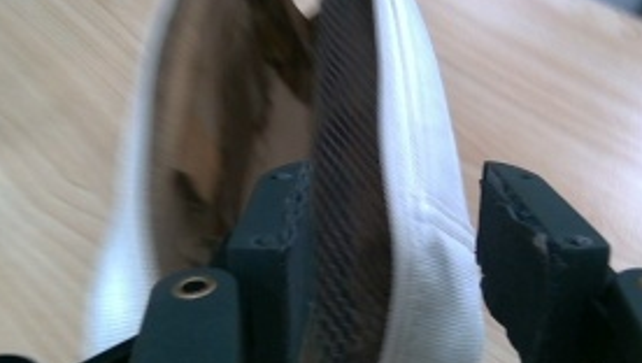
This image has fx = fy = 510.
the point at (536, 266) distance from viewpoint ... 7.3 centimeters.
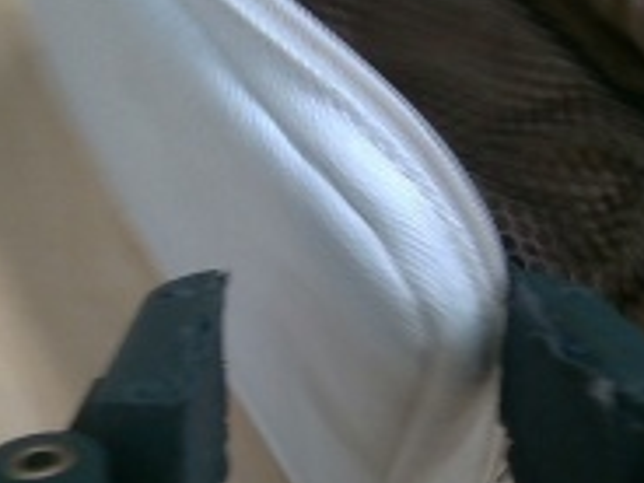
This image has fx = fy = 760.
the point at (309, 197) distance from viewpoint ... 10.3 centimeters.
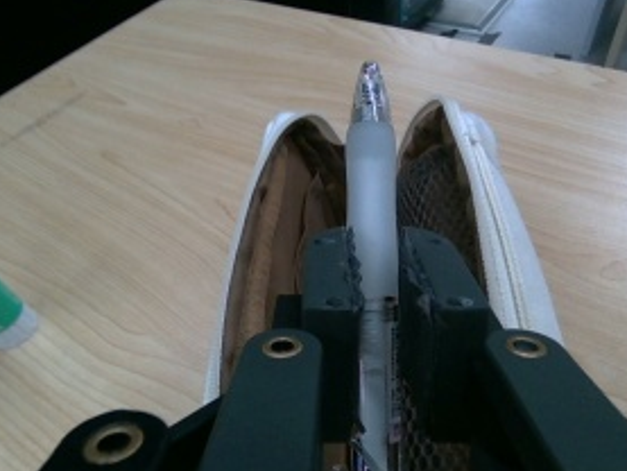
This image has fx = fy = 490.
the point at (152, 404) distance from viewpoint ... 23.6 centimeters.
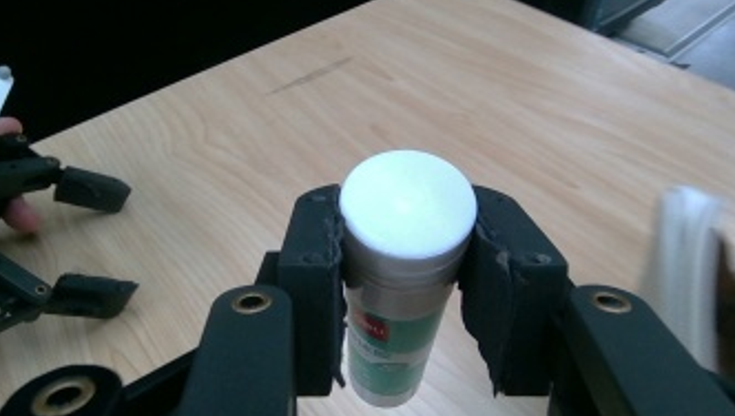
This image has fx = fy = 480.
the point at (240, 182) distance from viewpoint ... 33.5 centimeters.
